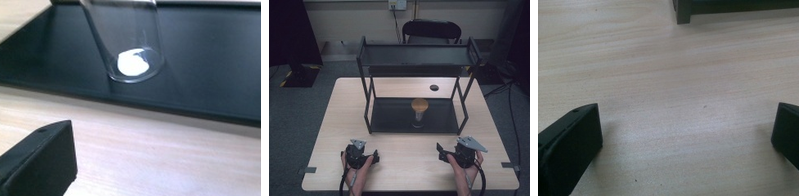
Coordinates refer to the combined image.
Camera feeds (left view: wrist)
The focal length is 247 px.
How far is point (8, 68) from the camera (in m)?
0.292
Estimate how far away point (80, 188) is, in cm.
18.3
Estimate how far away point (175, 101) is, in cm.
22.0
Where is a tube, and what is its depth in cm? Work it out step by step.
Position in the image: (123, 28)
Opposite edges: (96, 31), (156, 20)
Apparent size = sqrt((156 - 96)^2 + (31 - 20)^2) = 61 px
True size: about 5.3 cm
Distance from the camera = focal length * true size / apparent size = 247 * 5.3 / 61 = 21.5 cm
